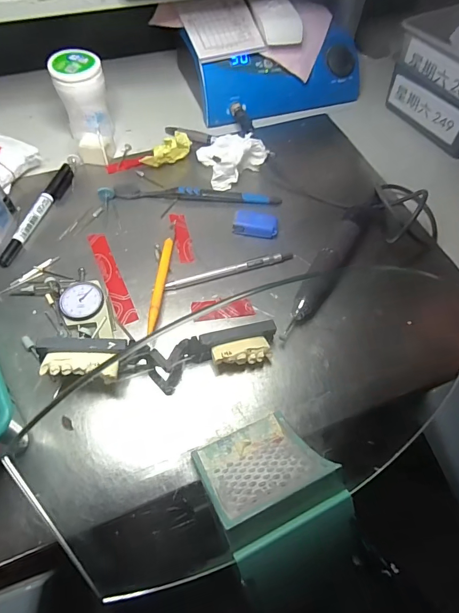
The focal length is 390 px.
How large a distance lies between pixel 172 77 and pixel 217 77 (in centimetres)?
11.9

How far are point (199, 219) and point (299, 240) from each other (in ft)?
0.354

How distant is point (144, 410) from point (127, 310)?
0.306 feet

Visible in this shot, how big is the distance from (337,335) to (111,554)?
0.969ft

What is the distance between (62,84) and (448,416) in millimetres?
502

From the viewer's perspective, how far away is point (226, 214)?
0.419 meters

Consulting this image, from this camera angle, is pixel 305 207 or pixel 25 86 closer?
pixel 305 207

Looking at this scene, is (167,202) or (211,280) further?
(167,202)

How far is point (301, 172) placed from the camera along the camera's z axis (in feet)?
1.533

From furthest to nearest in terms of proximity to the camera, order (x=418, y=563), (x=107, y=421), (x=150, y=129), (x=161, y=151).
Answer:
(x=150, y=129) → (x=161, y=151) → (x=418, y=563) → (x=107, y=421)

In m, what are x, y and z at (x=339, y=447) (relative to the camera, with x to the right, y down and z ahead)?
(0.095, 0.123, 0.334)

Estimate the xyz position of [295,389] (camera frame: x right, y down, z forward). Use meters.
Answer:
(0.054, 0.069, 0.320)

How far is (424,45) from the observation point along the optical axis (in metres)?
0.458

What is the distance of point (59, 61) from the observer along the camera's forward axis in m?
0.411

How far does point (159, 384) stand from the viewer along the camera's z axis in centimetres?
31.7

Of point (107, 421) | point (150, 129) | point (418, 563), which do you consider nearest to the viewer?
point (107, 421)

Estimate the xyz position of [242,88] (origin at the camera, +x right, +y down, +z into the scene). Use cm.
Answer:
(1.7, -27.0, 48.1)

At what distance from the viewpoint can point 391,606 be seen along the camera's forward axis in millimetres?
350

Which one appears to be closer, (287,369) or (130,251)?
(287,369)

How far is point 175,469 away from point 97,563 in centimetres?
16.2

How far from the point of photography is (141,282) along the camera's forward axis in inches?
14.51

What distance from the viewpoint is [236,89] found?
47.9 centimetres

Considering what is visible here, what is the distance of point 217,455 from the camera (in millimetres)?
285
